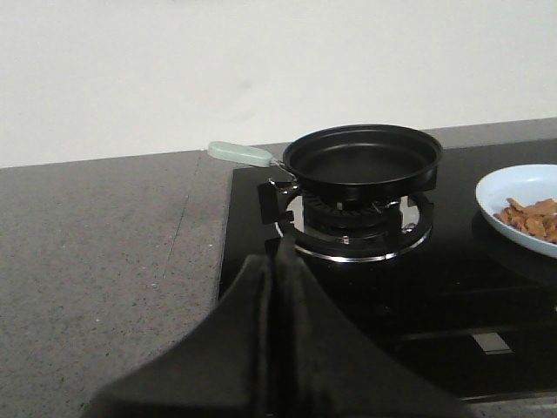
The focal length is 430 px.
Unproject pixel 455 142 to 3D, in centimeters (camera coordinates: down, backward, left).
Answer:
(-7.5, -68.5, -28.1)

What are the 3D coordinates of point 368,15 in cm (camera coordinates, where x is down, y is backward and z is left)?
(-26.4, -65.1, -13.5)

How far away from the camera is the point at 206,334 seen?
0.250ft

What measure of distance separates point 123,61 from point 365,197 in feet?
1.528

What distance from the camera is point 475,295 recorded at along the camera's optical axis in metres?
0.373

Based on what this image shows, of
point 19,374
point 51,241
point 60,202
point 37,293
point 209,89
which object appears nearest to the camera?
point 19,374

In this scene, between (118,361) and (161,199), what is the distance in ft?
0.902

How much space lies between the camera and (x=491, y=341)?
32.9cm

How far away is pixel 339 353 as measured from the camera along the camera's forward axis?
70 mm

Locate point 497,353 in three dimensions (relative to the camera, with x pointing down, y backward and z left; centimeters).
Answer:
(12.1, -31.8, -16.1)

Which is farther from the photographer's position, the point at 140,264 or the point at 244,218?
the point at 244,218

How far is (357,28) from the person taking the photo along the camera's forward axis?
65.9 cm

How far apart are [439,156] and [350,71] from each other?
0.308 meters

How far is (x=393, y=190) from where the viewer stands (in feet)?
1.290

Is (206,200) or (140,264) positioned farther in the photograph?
(206,200)

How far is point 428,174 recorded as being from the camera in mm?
413

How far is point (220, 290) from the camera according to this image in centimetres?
40.7

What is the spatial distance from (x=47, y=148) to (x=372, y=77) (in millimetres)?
555

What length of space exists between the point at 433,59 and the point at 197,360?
0.716 metres

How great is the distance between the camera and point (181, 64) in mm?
670

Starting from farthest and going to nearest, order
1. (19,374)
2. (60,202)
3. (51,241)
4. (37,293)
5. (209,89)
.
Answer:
1. (209,89)
2. (60,202)
3. (51,241)
4. (37,293)
5. (19,374)

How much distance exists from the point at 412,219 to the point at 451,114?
1.130 feet

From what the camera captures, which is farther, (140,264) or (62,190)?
(62,190)
